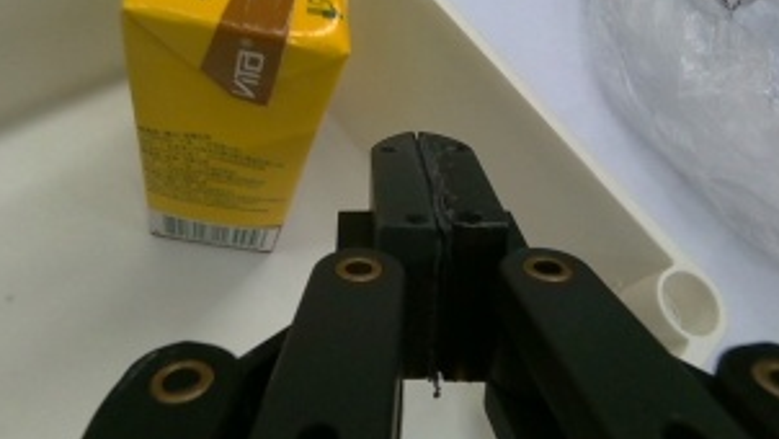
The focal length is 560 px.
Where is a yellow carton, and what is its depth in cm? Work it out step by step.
Pixel: (233, 6)
Opposite edges: (124, 43), (343, 59)
Size in the image = √((343 - 124)² + (59 - 43)²) = 220 px
Physical size ≈ 4.1 cm
Depth = focal length × physical size / size in the image = 560 × 4.1 / 220 = 10.4 cm
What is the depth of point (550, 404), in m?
0.060
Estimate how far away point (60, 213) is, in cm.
18.0
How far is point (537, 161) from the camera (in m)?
0.151
